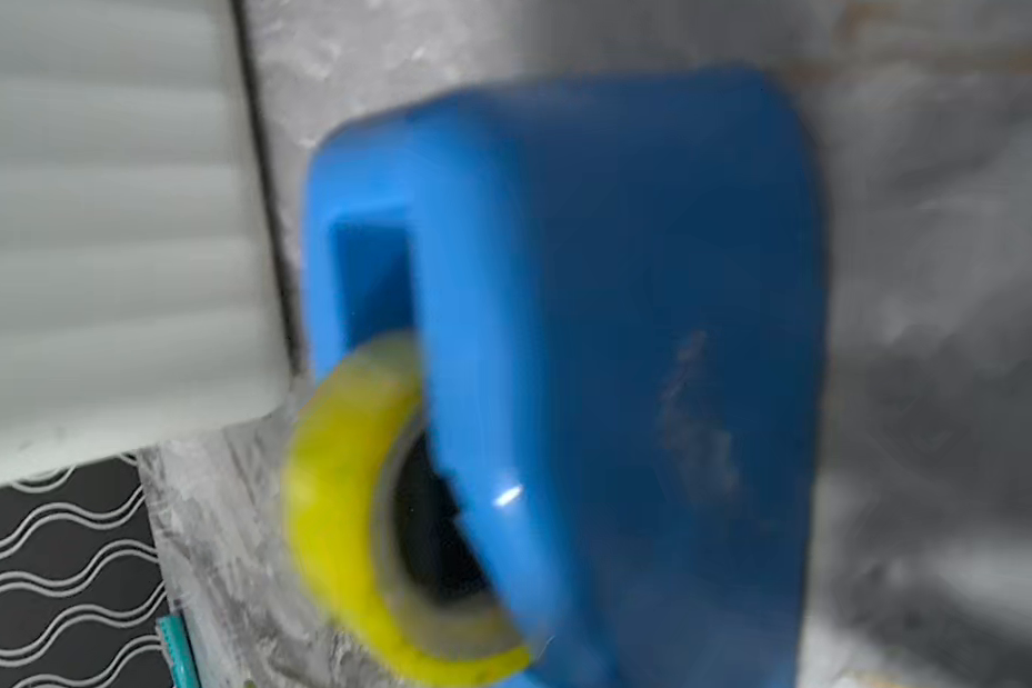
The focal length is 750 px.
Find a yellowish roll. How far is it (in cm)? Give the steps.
Location: (386, 561)
Endpoints: (328, 375), (439, 687)
Span in the image = sqrt((439 - 328)^2 + (687 - 375)^2) = 331 px
Real span ≈ 3.9 cm
Depth = focal length * real span / span in the image = 750 * 3.9 / 331 = 8.8 cm
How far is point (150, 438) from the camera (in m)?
0.226
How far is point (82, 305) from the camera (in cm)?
20.3
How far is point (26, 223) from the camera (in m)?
0.193
